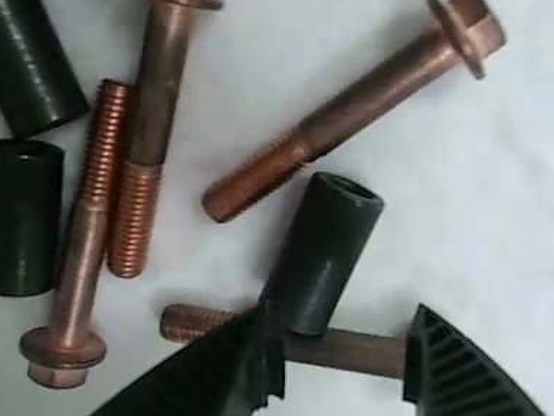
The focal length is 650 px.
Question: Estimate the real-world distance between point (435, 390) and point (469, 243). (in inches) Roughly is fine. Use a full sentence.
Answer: From point (435, 390) to point (469, 243) it is 2 inches.

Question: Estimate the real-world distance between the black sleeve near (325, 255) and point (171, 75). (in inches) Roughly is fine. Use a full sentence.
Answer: From the black sleeve near (325, 255) to point (171, 75) it is 2 inches.

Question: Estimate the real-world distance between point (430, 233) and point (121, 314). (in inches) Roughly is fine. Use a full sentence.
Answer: From point (430, 233) to point (121, 314) it is 3 inches.

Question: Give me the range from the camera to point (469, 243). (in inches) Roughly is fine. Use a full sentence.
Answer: The camera is separated from point (469, 243) by 6 inches.

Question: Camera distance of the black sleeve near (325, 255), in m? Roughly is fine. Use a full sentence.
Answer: Relative to the camera, the black sleeve near (325, 255) sits at a depth of 0.14 metres.

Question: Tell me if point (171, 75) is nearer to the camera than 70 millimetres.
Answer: no

